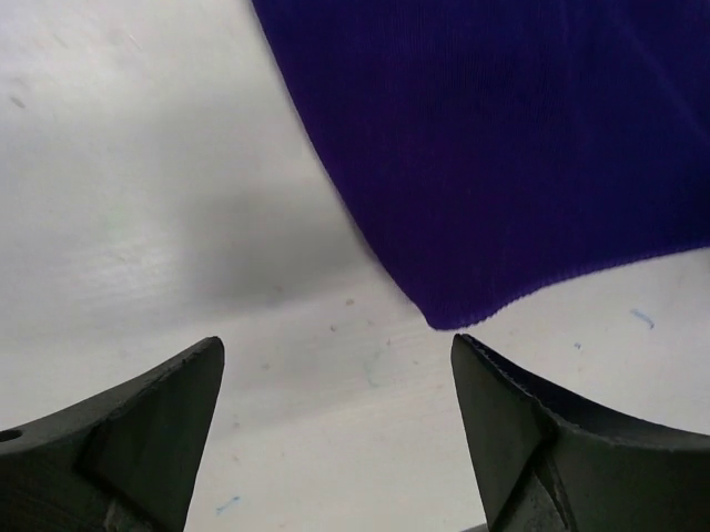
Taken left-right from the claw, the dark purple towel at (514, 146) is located 7.7 centimeters to the right.
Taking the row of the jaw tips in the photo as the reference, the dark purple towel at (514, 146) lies above it.
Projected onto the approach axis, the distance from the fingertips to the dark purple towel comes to 8.8 centimeters.
